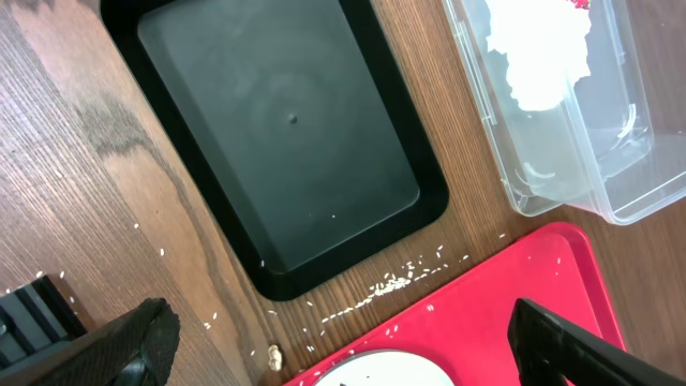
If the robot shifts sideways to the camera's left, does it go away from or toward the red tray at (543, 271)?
away from

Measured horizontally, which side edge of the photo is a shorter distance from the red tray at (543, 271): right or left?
right

